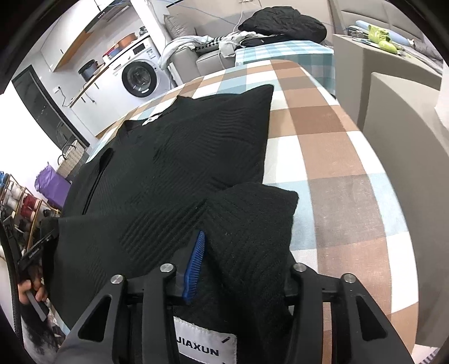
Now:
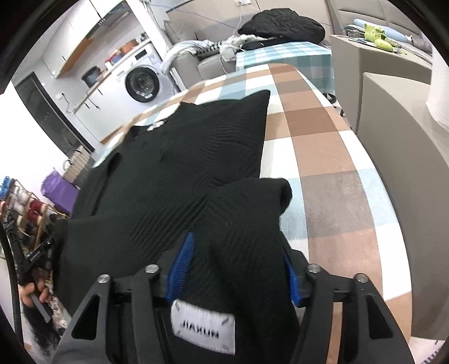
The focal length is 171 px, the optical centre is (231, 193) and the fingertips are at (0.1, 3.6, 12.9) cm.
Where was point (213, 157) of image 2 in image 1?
[213, 154]
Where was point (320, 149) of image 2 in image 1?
[328, 149]
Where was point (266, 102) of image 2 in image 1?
[269, 97]
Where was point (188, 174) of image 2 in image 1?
[183, 172]
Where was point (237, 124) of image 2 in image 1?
[238, 119]
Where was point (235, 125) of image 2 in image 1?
[236, 120]
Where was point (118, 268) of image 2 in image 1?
[115, 269]
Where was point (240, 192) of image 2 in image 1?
[243, 197]
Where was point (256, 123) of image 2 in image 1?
[258, 119]
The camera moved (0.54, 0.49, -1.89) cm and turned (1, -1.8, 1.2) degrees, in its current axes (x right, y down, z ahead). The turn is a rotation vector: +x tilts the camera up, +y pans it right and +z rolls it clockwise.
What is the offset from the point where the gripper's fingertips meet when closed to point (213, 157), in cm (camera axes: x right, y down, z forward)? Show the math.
Match in image 1: (213, 154)
Lens distortion: small
Corrected for the turn = (213, 154) rotated by (-1, 1.8, -1.2) degrees = (218, 158)
Parallax in x = 218 - 213 = 5 px, too small to triangulate
Estimated depth ≈ 21.2 cm
Right of the camera = (x - centre x) * depth / focal length = (213 - 231) * 21.2 / 171 = -2.2 cm
Down from the camera = (y - centre y) * depth / focal length = (157 - 193) * 21.2 / 171 = -4.5 cm
Offset = (right, down, depth) - fingertips = (-2.2, -4.5, 21.2) - (0.1, 3.6, 12.9) = (-2.3, -8.1, 8.3) cm
Is that point where the fingertips would close? no
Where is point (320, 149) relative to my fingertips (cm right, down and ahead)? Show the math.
Match in image 1: (328, 149)
Lens distortion: too large to triangulate
Estimated depth ≈ 17.8 cm
Right of the camera ≈ 10.5 cm
Down from the camera ≈ -5.3 cm
Offset = (right, down, depth) - fingertips = (10.5, -5.3, 17.8) - (0.1, 3.6, 12.9) = (10.4, -8.9, 4.9) cm
Is that point where the fingertips would close? no
